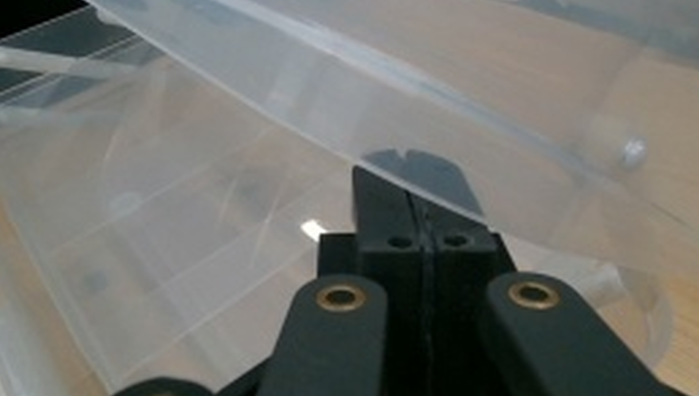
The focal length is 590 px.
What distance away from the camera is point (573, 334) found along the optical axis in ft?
0.209

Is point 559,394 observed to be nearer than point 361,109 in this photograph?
Yes

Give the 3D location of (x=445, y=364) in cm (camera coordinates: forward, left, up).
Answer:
(8.1, -1.3, -2.2)

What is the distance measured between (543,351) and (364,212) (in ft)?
0.116

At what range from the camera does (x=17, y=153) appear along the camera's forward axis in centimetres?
30.6

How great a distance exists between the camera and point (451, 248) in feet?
0.261

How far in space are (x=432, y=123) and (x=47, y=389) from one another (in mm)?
188

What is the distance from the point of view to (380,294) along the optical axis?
0.071m

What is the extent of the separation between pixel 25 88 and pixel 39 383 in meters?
0.163

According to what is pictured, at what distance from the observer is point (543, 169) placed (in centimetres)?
8.5

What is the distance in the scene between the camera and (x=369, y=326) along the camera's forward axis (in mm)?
66

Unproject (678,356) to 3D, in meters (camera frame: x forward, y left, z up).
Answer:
(0.296, -0.164, -0.079)

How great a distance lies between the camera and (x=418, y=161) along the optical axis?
0.087 meters

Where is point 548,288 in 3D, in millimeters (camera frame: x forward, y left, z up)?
(72, -24, -11)

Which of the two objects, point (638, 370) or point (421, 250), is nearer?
point (638, 370)

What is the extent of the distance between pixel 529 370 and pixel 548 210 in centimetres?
3.4

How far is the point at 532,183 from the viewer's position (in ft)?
0.281

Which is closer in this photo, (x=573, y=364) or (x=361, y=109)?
(x=573, y=364)

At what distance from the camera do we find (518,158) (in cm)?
8.5
